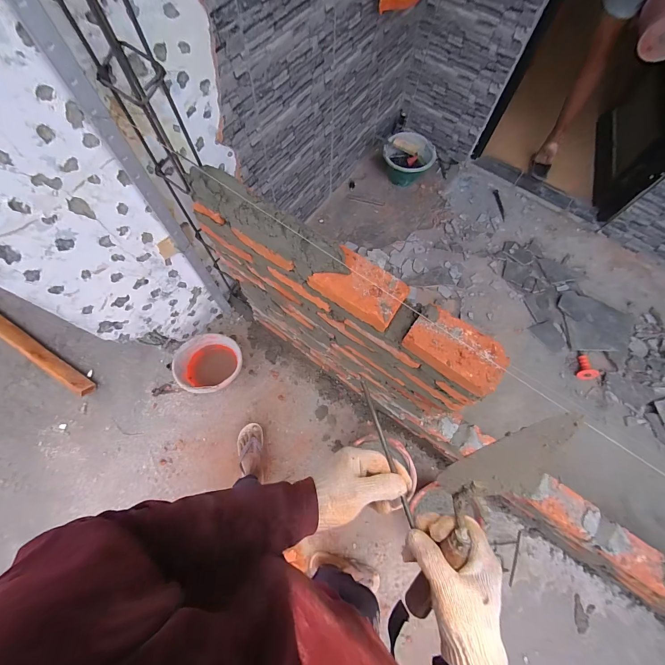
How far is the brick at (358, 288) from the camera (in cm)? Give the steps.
Edge pixels: (312, 274), (390, 323)
Physical size ≈ 19.5 cm
Size in the image = √((390 − 312)² + (323 − 274)²) = 92 px
Focal length ≈ 310 px
Depth = focal length × physical size / size in the image = 310 × 19.5 / 92 = 65.7 cm
